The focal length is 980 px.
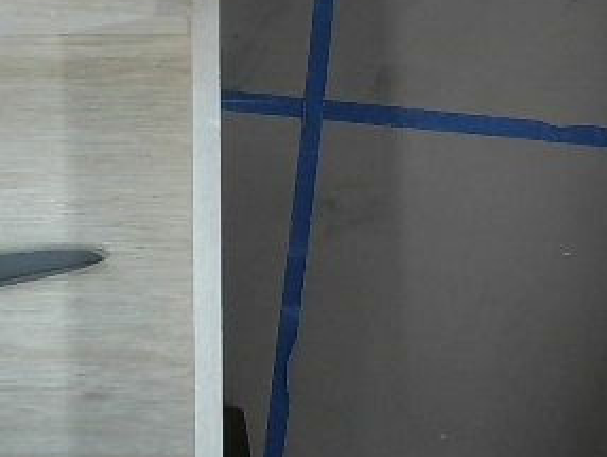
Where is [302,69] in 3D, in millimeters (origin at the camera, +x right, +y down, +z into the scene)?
(-1, -80, 490)

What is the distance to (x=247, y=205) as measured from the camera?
49.7cm

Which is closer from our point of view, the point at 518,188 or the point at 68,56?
the point at 68,56

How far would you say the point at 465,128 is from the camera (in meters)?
0.502

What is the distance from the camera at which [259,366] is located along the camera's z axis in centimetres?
51.1

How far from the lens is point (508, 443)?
53.0cm

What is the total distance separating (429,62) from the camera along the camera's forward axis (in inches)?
19.49

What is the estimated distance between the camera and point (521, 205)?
0.511 m

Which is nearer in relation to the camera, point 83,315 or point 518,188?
point 83,315

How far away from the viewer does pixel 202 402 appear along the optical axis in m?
0.338

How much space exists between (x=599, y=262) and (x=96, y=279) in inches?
10.72

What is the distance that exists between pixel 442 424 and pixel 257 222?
146 millimetres

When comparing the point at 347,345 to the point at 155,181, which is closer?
the point at 155,181

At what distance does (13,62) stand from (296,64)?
0.521 feet

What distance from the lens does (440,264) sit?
1.679 feet

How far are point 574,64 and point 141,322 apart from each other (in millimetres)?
262

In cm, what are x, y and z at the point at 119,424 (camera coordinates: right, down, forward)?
(-7.2, 7.6, 38.3)

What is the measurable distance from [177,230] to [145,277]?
0.073 ft

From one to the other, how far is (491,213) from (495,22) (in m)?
0.097

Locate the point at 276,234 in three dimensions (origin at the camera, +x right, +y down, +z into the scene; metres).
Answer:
(-0.014, 0.003, 0.501)

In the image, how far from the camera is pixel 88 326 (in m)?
0.380
